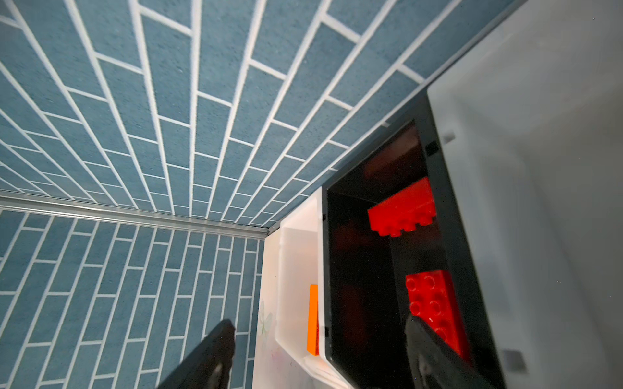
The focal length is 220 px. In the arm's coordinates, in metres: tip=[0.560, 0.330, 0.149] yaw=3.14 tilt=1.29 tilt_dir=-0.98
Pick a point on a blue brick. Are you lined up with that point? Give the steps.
Blue brick: pixel (262, 85)
Going straight down, the gripper lands at: (402, 325)
Error right in the image ≈ -0.064 m
Error up in the image ≈ 0.201 m
Image right, in the arm's axes = (cos(yaw), sin(yaw)) = (cos(3.14), sin(3.14)) = (-1.000, 0.002)
Image up, in the arm's axes = (-sin(yaw), cos(yaw)) = (-0.002, -1.000)
Move = error right × image right + error up × image up = -0.064 × (-1.000, 0.002) + 0.201 × (-0.002, -1.000) = (0.064, -0.201) m
Target = tip + move = (0.560, 0.330) + (0.064, -0.201) = (0.624, 0.129) m
Length of the move = √(0.064² + (-0.201)²) = 0.211 m
Lined up (within 0.02 m)? 0.211 ≥ 0.02, so no
